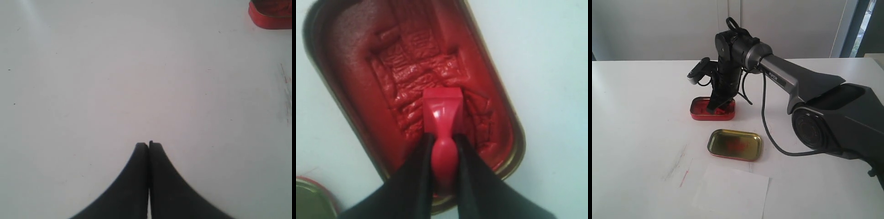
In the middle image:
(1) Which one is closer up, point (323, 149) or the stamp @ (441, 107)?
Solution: That's the stamp @ (441, 107).
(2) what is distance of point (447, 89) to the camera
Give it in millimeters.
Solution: It's about 115 mm away.
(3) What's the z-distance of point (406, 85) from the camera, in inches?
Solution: That's 4.7 in.
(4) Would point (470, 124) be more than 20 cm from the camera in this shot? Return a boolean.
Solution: false
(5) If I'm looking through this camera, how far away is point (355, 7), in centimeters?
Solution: Its depth is about 11.6 cm.
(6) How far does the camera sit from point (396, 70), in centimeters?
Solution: Depth: 12.0 cm.
